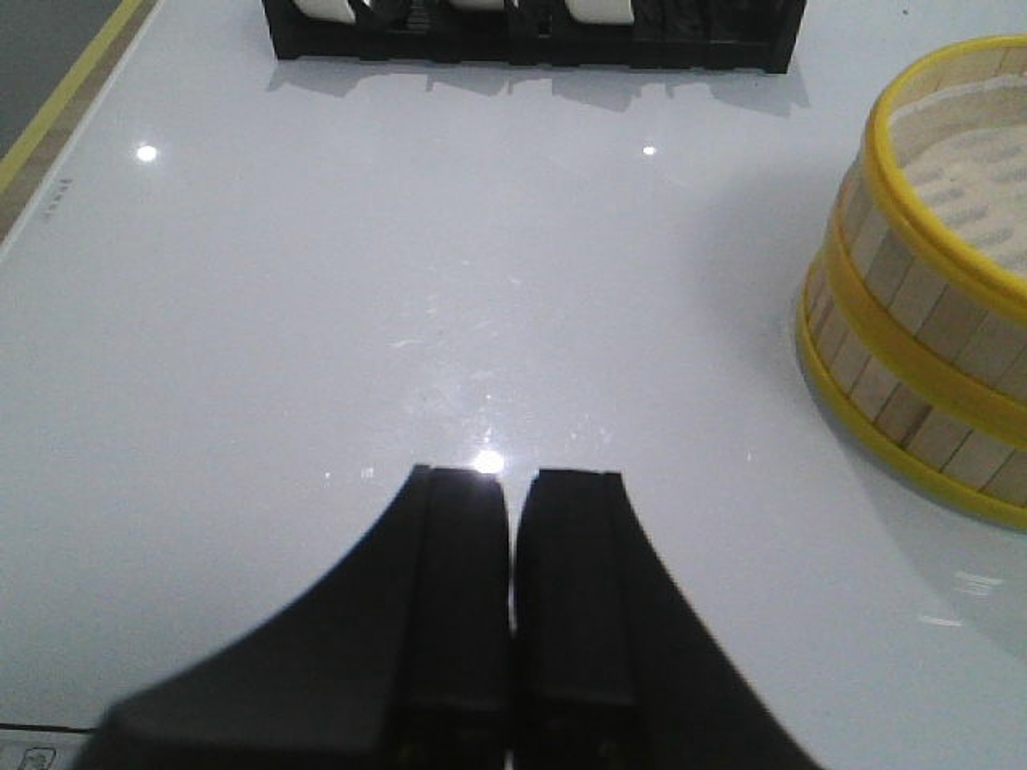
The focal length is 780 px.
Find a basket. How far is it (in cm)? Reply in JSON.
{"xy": [910, 328], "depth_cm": 34.5}
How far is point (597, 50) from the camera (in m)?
0.616
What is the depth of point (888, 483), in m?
0.390
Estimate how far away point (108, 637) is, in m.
0.341
